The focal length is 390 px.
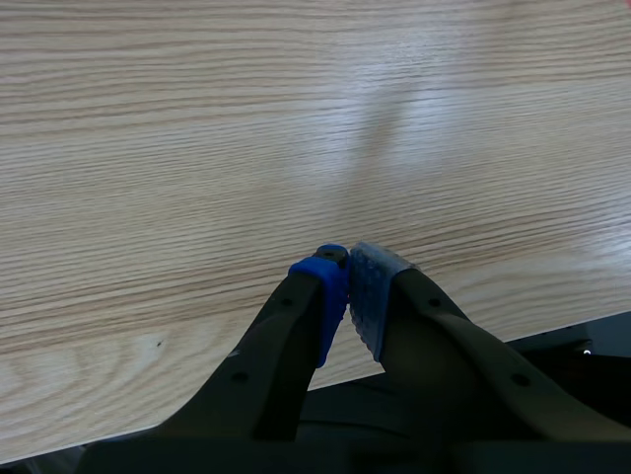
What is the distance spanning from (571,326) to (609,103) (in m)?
0.125

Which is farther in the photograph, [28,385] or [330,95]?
[330,95]

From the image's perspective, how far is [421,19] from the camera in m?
0.201

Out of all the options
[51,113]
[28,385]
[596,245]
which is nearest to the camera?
[28,385]

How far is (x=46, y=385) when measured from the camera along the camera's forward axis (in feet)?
0.472

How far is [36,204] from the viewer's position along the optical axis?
0.512ft

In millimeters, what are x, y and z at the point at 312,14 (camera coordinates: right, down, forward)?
(-3, -115, 192)

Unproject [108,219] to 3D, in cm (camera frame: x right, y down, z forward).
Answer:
(-8.7, -1.0, 15.9)

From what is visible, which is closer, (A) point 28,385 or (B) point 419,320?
(B) point 419,320

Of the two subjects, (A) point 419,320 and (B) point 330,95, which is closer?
(A) point 419,320

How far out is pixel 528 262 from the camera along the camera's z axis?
0.182m

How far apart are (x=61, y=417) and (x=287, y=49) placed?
0.600 feet

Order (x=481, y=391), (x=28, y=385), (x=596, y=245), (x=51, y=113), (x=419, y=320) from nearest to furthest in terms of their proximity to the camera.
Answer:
(x=481, y=391) < (x=419, y=320) < (x=28, y=385) < (x=51, y=113) < (x=596, y=245)

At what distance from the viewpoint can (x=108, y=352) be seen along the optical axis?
0.149 metres

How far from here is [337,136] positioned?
0.181m

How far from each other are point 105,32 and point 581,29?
0.249 meters

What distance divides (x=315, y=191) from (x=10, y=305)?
12.9 cm

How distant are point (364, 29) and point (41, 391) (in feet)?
0.701

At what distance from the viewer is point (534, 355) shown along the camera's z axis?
17.4cm

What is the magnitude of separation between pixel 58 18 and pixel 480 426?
0.225 metres

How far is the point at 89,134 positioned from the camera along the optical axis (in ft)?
0.540

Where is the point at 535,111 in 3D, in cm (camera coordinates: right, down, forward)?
(11.3, -7.0, 20.0)

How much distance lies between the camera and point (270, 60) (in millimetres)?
184
